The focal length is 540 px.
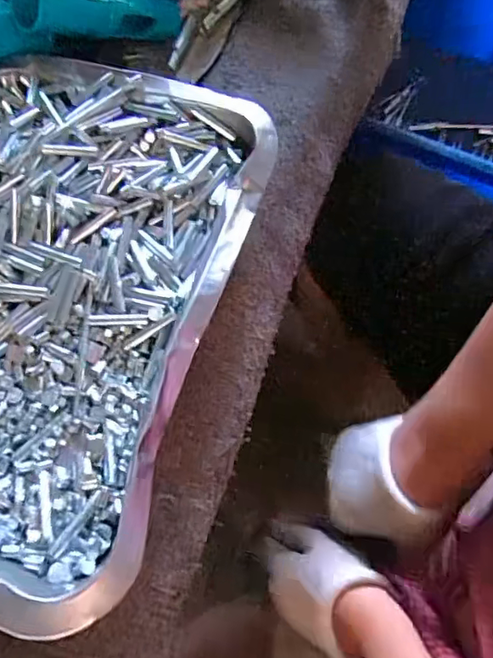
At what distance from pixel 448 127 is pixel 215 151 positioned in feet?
1.85

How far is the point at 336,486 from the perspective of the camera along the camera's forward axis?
421 millimetres

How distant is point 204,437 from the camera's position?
0.840ft

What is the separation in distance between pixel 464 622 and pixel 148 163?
368 mm

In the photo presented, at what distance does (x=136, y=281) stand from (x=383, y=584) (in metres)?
0.28

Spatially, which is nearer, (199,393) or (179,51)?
(199,393)

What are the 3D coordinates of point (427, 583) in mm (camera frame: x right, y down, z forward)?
(135, 192, 450)

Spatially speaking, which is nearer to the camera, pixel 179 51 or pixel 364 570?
pixel 179 51

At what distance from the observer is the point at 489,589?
378 mm

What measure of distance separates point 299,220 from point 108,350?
138mm

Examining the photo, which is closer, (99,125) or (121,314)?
(121,314)

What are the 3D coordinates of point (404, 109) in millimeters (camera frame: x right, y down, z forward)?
(224, -317, 770)

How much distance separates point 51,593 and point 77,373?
84 mm

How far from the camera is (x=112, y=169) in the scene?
265 mm

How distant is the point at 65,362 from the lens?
23.5 cm

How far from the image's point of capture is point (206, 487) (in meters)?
0.25

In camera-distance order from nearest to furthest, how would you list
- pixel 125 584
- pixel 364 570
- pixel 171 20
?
pixel 125 584 → pixel 171 20 → pixel 364 570

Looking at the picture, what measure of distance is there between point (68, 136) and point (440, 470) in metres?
0.32

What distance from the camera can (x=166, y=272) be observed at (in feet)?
0.82

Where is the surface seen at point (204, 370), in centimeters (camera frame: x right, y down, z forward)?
(-2.1, 1.9, 25.9)

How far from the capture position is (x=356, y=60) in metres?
0.35

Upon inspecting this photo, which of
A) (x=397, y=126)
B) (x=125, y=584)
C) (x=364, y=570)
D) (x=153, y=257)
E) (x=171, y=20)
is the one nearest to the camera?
(x=125, y=584)

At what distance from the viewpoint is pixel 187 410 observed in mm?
251
